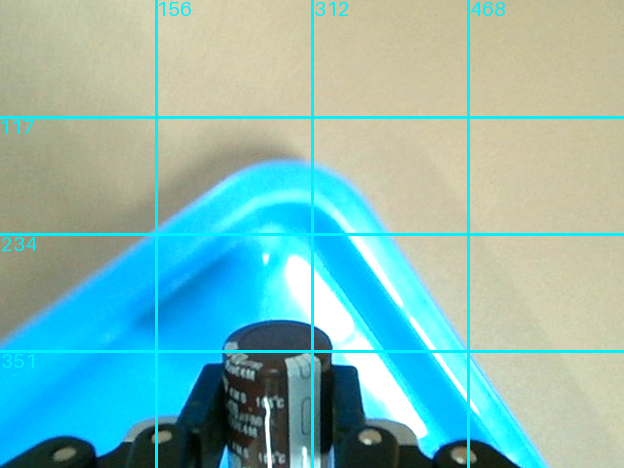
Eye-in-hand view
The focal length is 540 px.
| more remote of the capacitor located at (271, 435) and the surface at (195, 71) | surface at (195, 71) |
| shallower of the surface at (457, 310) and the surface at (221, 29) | surface at (221, 29) |
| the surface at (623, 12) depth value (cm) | 24.6 |
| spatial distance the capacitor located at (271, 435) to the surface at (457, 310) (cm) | 13.3 |
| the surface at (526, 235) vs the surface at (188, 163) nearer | surface at (188, 163) |
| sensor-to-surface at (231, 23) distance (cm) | 20.5 |
